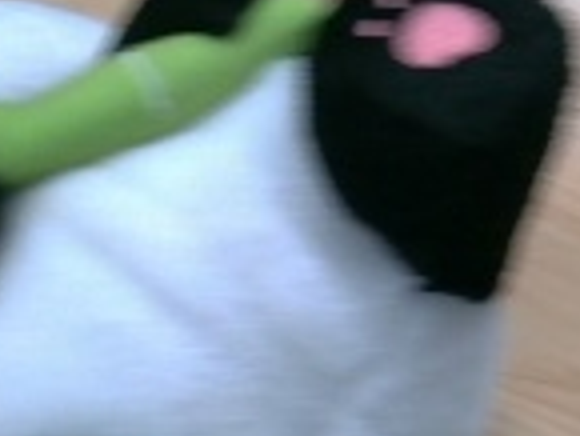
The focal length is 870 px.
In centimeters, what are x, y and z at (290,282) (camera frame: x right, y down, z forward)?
(0.0, 1.1, 14.9)

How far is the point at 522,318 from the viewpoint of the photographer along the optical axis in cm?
25.9

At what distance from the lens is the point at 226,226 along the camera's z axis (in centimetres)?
15.2

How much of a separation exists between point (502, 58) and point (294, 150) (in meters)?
0.04

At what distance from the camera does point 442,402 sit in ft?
0.52

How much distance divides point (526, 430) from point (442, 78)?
0.13m

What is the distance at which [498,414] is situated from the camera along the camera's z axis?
0.772 ft

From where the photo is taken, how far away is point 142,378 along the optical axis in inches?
5.61

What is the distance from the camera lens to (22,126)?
164mm

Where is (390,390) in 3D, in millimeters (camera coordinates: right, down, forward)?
(18, 31, 153)

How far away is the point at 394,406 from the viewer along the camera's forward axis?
153mm

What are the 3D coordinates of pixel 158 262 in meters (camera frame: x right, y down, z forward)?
(-0.023, 0.008, 0.150)

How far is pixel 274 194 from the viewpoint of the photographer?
15.4 centimetres

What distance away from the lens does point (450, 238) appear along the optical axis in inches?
5.89
